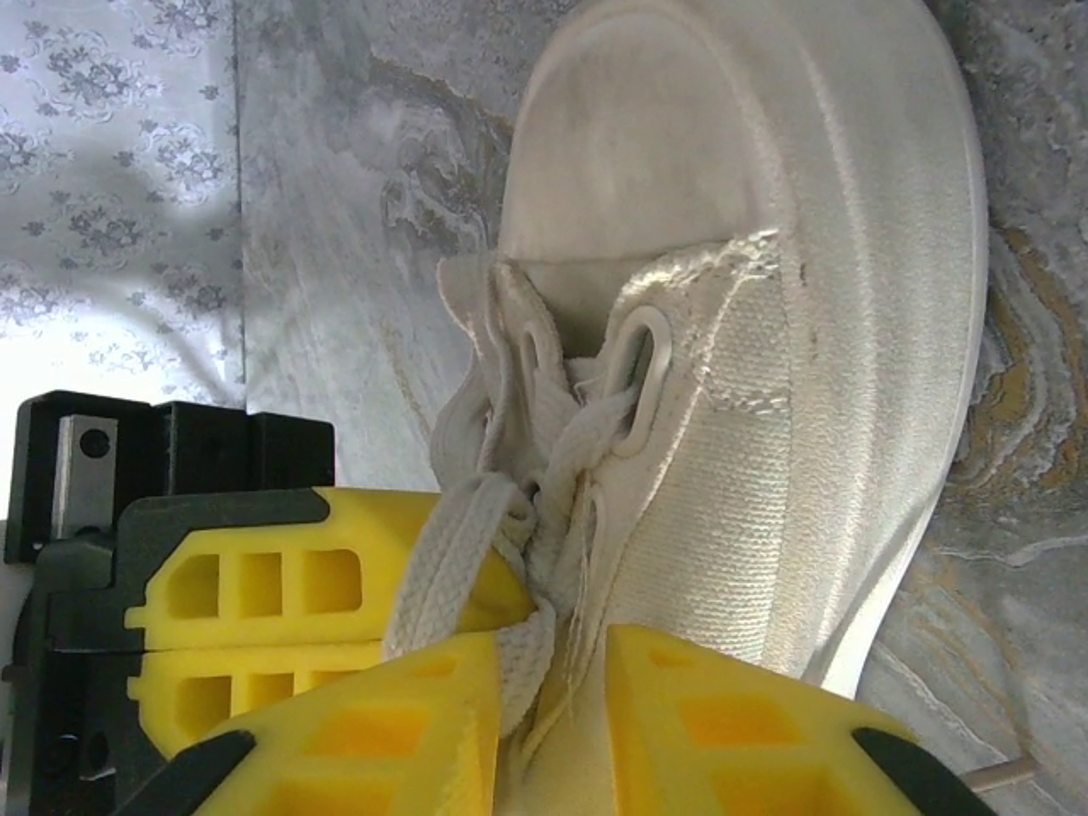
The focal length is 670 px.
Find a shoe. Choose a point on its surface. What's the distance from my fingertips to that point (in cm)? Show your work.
Where the fingertips would meet: at (553, 660), depth ≈ 9.3 cm
Shoe: at (697, 434), depth ≈ 9.6 cm
Ahead = object depth - fingertip depth = 9.6 - 9.3 = 0.3 cm
Right of the fingertips ≈ 2.1 cm
Down from the fingertips ≈ -3.2 cm
Straight-line distance = √(ahead² + right² + down²) = √(0.3² + 2.1² + (-3.2)²) = 3.8 cm
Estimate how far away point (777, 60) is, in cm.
8.6
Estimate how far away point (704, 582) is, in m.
0.10
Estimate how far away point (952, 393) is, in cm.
10.3
